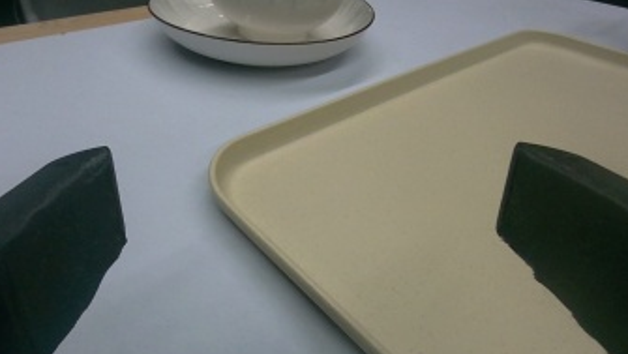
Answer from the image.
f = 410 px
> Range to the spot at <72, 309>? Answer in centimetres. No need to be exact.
about 7 centimetres
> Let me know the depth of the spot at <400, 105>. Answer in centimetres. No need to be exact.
about 28 centimetres
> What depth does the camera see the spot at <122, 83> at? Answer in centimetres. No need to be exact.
about 27 centimetres
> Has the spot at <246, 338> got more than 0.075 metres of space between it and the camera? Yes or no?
yes
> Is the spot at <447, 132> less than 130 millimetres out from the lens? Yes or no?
no
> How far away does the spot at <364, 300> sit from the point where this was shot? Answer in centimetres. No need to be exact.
about 15 centimetres
